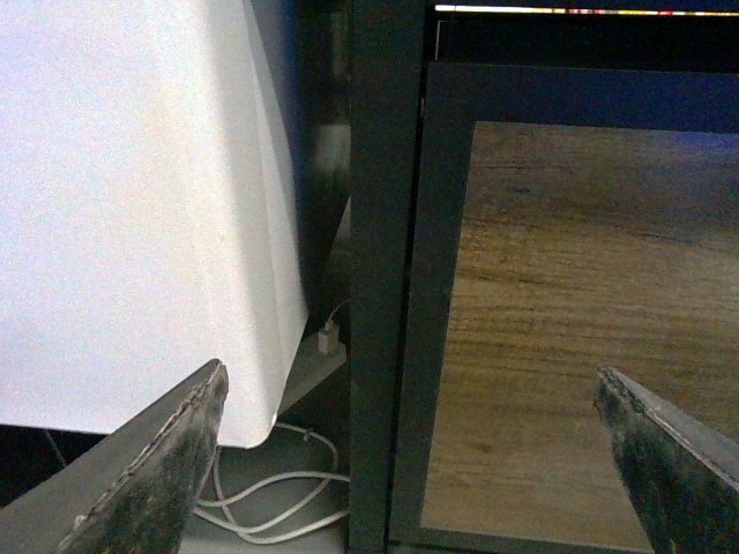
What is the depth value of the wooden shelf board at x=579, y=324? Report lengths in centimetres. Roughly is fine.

34 centimeters

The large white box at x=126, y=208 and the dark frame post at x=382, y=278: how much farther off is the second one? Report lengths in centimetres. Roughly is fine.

7 centimeters

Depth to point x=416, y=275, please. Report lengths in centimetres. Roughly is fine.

31 centimeters

